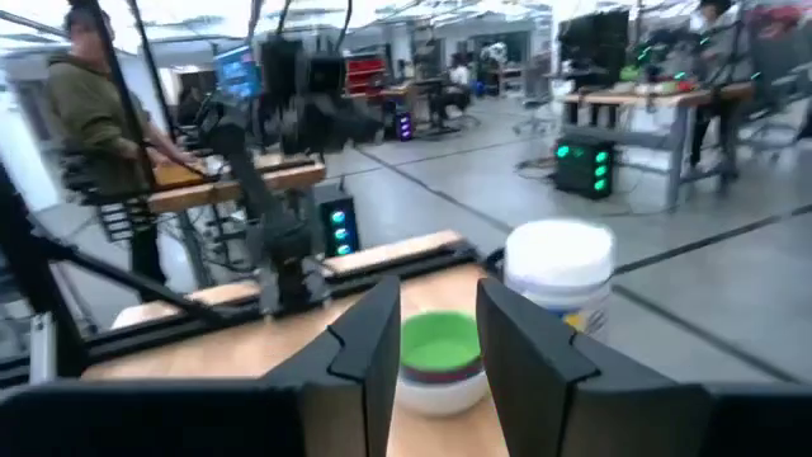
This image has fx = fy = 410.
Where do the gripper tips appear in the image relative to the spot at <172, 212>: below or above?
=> below
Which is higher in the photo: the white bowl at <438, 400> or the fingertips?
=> the fingertips
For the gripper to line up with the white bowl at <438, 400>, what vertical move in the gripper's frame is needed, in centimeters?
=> down by 29.5 cm
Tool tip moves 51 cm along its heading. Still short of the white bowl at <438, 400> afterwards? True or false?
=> false
